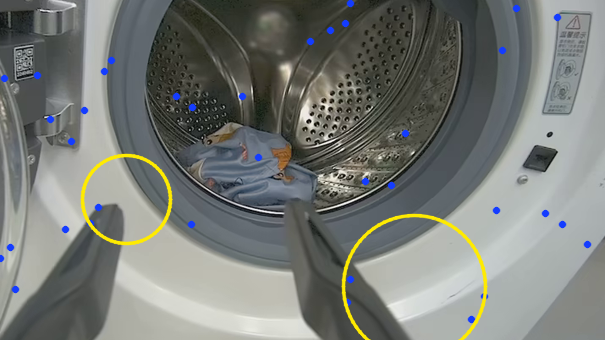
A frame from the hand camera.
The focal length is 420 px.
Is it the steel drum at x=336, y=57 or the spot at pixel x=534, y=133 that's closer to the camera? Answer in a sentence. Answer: The spot at pixel x=534, y=133 is nearer.
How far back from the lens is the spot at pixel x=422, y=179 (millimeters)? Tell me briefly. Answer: 436 mm, roughly.
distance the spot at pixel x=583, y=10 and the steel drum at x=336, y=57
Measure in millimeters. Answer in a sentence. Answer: It's about 365 mm.
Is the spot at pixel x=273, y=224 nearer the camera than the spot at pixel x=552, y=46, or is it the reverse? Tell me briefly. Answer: the spot at pixel x=552, y=46
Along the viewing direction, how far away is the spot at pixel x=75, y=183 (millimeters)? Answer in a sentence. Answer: The camera is 330 mm from the spot at pixel x=75, y=183.
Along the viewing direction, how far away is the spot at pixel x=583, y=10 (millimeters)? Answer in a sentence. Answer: The spot at pixel x=583, y=10 sits about 336 mm away.
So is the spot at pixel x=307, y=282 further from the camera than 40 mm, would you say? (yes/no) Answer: yes
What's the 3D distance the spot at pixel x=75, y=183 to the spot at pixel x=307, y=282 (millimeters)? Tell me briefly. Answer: Looks like 313 mm.
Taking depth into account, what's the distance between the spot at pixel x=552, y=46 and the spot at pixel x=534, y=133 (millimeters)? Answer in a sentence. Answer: The distance is about 73 mm.
